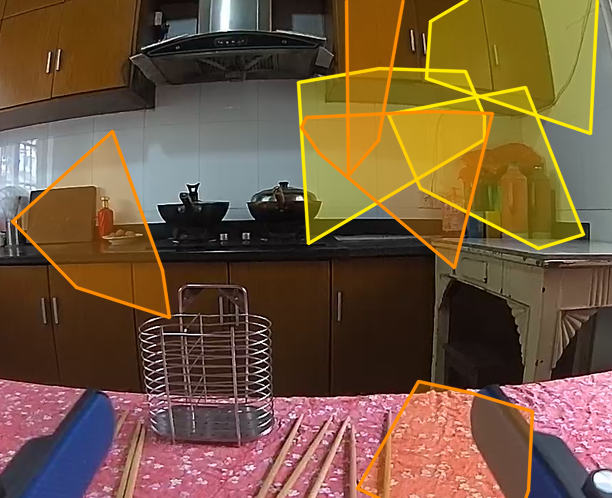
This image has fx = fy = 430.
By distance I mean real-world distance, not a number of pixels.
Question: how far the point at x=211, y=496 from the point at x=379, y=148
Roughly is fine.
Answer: 2.0 metres

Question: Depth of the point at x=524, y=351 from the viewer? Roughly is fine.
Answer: 0.9 metres

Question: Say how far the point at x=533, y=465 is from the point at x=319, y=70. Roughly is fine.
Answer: 2.1 metres

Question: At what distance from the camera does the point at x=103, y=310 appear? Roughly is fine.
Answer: 1.5 metres

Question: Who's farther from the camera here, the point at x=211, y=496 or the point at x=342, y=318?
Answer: the point at x=342, y=318

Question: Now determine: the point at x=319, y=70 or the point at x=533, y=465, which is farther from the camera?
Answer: the point at x=319, y=70

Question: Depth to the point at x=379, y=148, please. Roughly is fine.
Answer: 2.1 metres

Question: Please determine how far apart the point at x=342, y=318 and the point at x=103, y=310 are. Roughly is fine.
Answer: 0.9 metres

